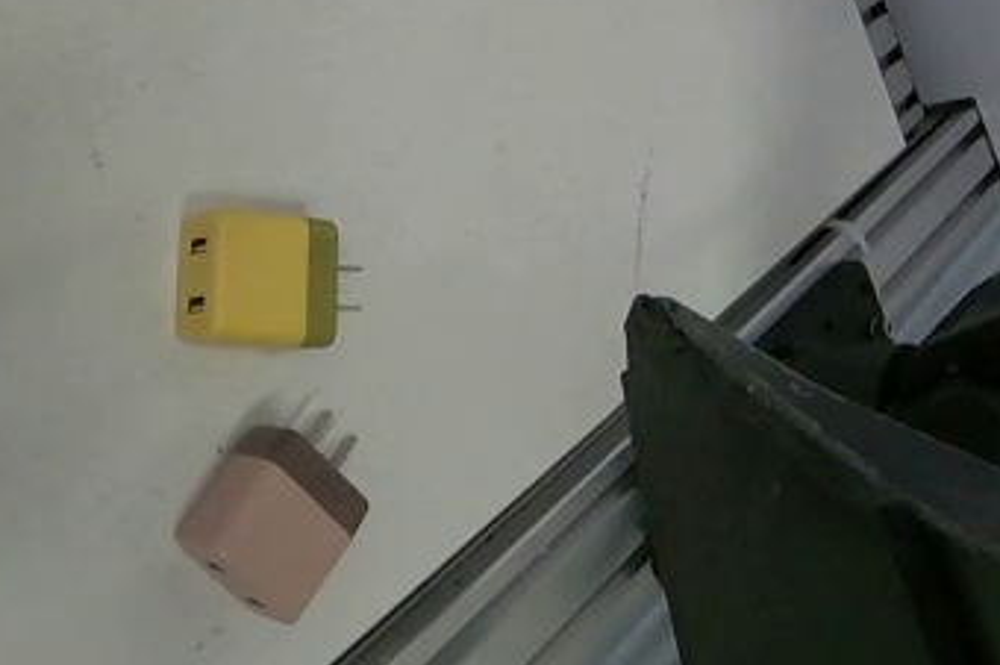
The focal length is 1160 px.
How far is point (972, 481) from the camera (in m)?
0.087
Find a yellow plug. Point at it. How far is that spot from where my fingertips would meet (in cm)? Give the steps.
Where the fingertips would meet: at (296, 315), depth ≈ 14.9 cm
Yellow plug: at (260, 272), depth ≈ 35.3 cm
Forward = object depth − fingertip depth = 35.3 − 14.9 = 20.4 cm
Right of the fingertips ≈ -1.9 cm
Down from the fingertips ≈ 1.1 cm
Straight-line distance = √(forward² + right² + down²) = √(20.4² + (-1.9)² + 1.1²) = 20.5 cm
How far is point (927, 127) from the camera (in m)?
0.694
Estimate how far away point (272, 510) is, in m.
0.343
